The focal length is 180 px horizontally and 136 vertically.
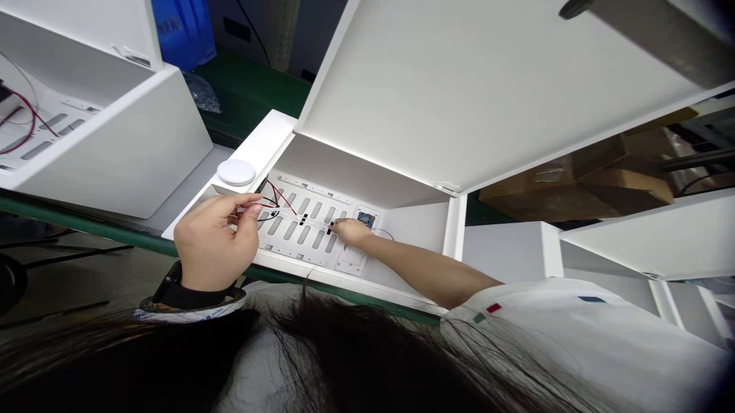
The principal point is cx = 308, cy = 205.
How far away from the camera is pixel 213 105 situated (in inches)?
21.41

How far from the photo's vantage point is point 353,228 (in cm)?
42.8

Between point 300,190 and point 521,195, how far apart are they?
2.531 ft

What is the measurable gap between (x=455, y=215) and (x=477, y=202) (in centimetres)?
54.8

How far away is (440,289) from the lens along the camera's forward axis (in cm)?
22.1

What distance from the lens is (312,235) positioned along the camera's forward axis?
508 mm

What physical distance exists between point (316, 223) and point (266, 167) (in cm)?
30.2

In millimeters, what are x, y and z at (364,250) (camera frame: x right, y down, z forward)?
(117, 126, 378)

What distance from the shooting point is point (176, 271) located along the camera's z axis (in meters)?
0.173

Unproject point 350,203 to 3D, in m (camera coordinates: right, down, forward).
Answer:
(0.130, -0.004, 0.559)

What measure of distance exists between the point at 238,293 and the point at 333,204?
39.8cm

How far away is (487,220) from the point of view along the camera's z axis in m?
0.712

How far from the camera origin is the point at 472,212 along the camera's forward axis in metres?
0.715

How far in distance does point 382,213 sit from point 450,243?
268 mm

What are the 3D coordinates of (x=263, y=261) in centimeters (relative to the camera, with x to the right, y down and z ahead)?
(-5.4, 9.1, 22.0)

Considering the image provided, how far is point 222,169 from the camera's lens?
0.232m

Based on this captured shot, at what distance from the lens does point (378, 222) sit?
0.567 meters
